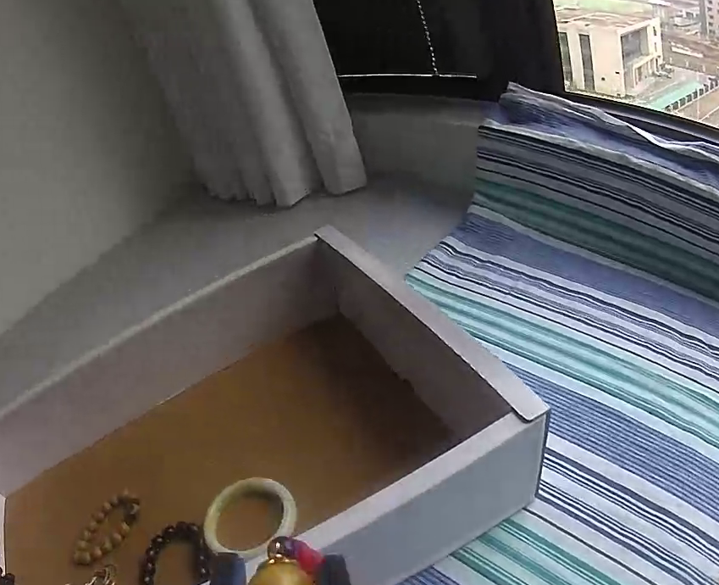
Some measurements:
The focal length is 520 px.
What's the z-distance of the spot at (185, 65) from the camera? Give it in cm.
Answer:
77.6
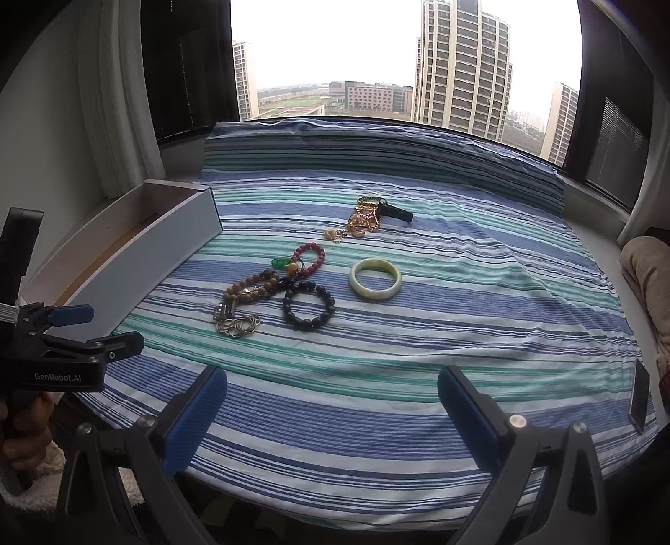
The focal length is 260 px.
What's the z-distance of the spot at (193, 289) from the camera? Give it in cm.
Answer:
37.2
